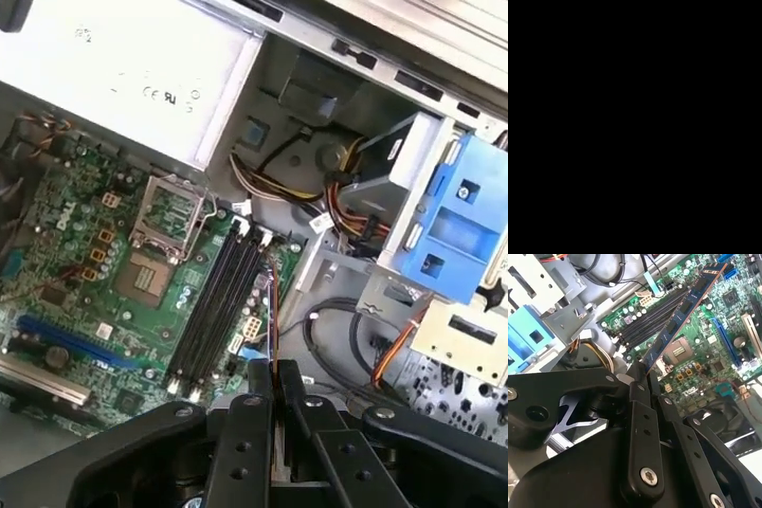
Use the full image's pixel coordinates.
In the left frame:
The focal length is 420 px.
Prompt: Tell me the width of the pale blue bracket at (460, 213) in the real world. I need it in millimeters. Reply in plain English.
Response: To fit around the pale blue bracket at (460, 213), the fingers should spread 47 mm.

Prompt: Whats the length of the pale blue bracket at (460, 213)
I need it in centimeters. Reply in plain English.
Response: The true length of the pale blue bracket at (460, 213), not its pixel size, is 8.1 cm.

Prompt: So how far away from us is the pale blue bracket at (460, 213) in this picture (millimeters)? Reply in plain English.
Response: The range from the camera to the pale blue bracket at (460, 213) is 219 mm.

